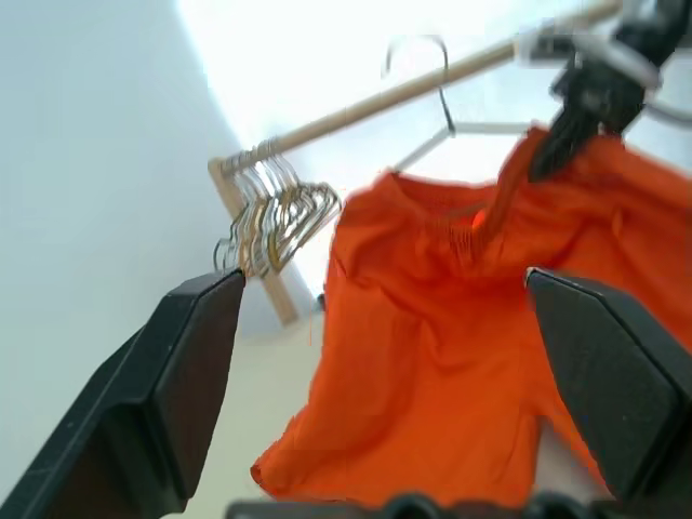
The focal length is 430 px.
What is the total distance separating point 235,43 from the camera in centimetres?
93.0

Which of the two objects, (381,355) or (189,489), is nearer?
(189,489)

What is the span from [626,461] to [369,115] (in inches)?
25.80

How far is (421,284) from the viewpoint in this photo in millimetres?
396

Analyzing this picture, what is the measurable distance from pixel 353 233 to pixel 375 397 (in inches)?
5.59

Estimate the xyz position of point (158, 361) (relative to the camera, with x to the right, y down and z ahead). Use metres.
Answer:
(-0.029, 0.015, 0.065)

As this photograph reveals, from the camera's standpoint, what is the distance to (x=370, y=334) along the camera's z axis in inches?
14.28

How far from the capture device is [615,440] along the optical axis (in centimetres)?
7.4

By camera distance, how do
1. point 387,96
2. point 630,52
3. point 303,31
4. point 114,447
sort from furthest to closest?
point 303,31 > point 387,96 > point 630,52 > point 114,447

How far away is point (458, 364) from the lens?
38.0cm

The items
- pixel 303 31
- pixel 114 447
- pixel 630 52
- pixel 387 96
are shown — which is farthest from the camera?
pixel 303 31

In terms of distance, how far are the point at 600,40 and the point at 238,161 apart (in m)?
0.57

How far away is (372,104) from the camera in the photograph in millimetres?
644

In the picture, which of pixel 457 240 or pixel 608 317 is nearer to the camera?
pixel 608 317

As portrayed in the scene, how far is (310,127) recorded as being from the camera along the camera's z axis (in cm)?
72.4

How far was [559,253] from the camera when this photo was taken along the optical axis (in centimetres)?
36.7

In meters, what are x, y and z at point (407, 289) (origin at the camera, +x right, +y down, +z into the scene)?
(0.056, 0.026, 0.389)

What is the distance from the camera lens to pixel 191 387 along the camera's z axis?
0.234ft

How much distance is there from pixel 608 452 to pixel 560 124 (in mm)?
322

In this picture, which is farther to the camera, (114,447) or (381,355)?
(381,355)

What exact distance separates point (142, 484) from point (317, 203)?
75.3 centimetres

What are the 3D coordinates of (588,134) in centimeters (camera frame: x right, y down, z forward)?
(19.1, -9.9, 33.2)

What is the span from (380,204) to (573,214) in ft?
0.54
